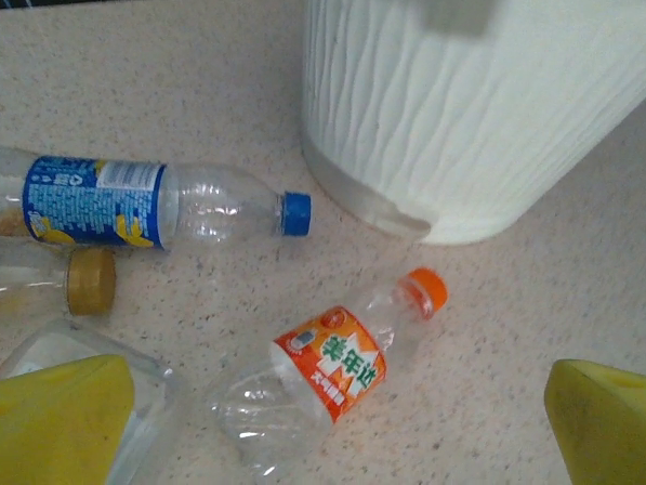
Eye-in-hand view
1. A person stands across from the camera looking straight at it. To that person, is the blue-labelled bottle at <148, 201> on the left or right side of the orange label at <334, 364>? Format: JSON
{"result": "right"}
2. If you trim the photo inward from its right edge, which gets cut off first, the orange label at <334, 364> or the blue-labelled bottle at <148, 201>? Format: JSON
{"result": "the orange label"}
